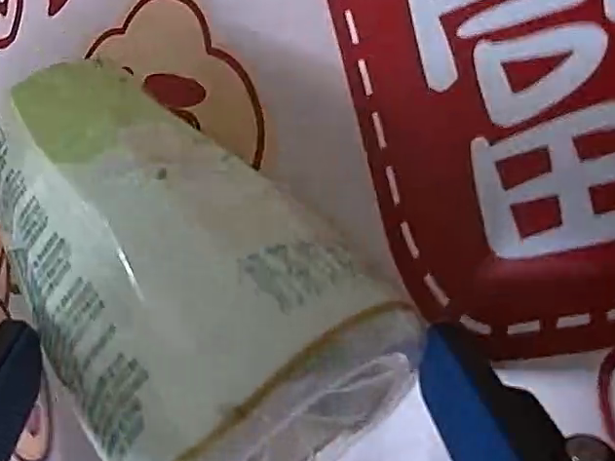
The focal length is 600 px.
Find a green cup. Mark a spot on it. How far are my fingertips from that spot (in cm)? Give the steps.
Where the fingertips would meet: at (235, 332), depth ≈ 12.9 cm
Green cup: at (187, 297), depth ≈ 9.9 cm
Forward = object depth - fingertip depth = 9.9 - 12.9 = -3.0 cm
Right of the fingertips ≈ -0.8 cm
Down from the fingertips ≈ -1.5 cm
Total distance = √(forward² + right² + down²) = √((-3.0)² + (-0.8)² + (-1.5)²) = 3.4 cm
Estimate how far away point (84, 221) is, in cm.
11.3
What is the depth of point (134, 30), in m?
0.194
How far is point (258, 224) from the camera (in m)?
0.108
